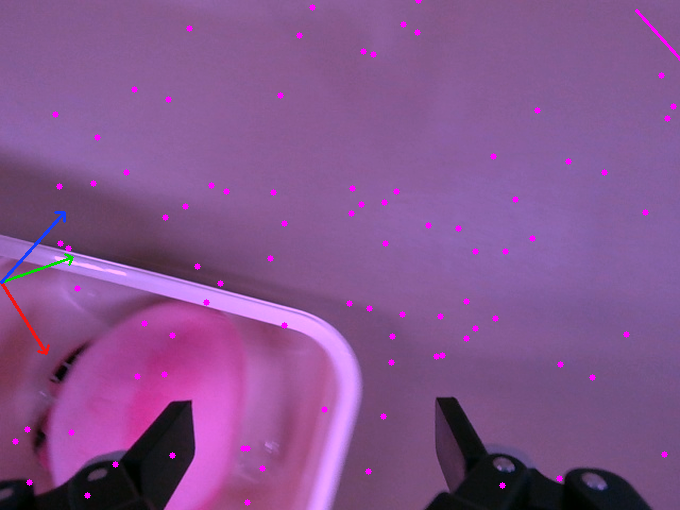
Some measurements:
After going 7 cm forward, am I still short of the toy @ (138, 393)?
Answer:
yes
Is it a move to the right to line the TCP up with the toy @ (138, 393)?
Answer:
no
